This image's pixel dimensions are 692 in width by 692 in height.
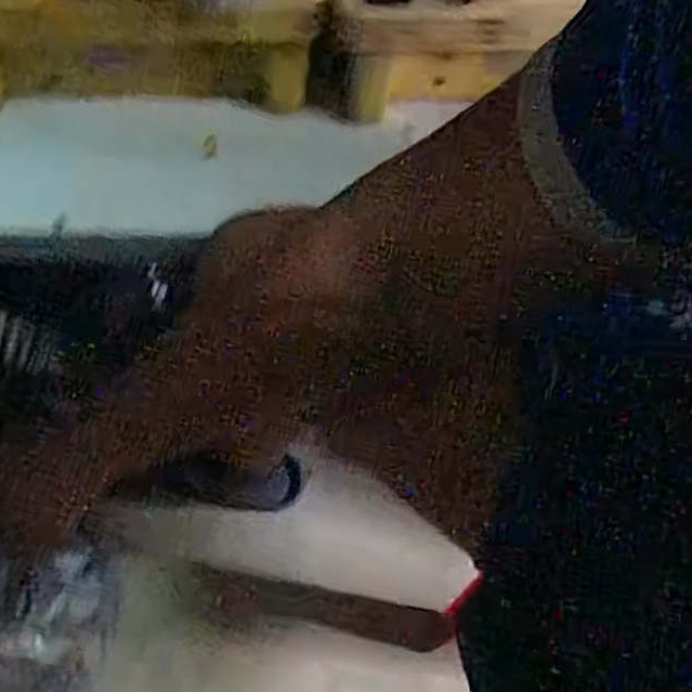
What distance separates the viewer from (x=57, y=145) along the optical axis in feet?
2.220

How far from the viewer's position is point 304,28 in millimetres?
556

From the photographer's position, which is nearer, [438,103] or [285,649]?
[438,103]

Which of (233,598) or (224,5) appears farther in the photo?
(233,598)

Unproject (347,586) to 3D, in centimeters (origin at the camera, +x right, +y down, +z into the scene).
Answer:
(0.1, 29.7, 90.8)

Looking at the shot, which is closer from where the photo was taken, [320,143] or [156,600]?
[320,143]

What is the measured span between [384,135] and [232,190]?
0.161m

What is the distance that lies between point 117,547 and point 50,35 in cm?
54.4

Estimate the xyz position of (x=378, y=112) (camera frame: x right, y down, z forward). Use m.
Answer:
(0.029, -0.211, 0.650)

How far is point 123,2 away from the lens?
0.566 metres

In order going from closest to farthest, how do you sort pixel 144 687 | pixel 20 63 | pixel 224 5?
pixel 224 5
pixel 20 63
pixel 144 687

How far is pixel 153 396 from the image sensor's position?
849 mm

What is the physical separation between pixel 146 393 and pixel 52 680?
0.314 m

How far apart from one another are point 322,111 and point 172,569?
0.543m

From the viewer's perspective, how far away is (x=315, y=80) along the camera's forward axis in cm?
61.2

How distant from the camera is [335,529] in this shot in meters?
0.926

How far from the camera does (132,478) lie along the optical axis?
2.834 feet

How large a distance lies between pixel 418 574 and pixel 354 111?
57.6 centimetres

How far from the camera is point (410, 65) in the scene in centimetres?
59.2

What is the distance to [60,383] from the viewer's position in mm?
817

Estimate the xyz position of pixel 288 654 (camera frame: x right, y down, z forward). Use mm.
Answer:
(-65, 350, 833)

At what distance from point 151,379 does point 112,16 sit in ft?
1.318

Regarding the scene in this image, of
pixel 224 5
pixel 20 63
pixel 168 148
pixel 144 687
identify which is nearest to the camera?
pixel 224 5
